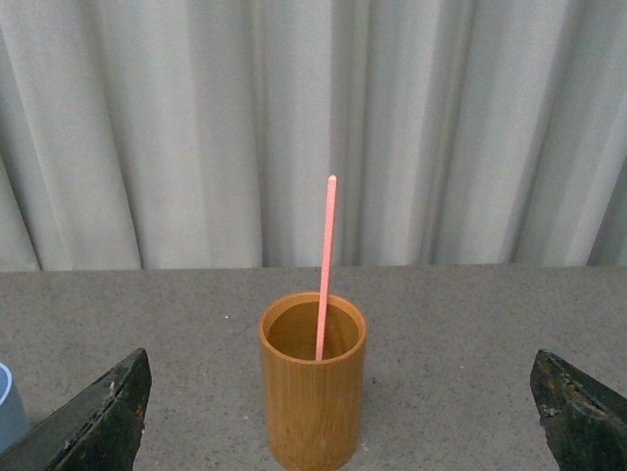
Q: At what distance from the camera does the cup at column 312, row 397 appear (mm)?
A: From the viewpoint of this photo, the cup at column 312, row 397 is 326 millimetres away.
Q: How much up-down offset separates the cup at column 312, row 397 from the TCP's approach line in the tool frame (mm)?
A: Relative to where the jaws point in the wrist view, the cup at column 312, row 397 is 179 millimetres down.
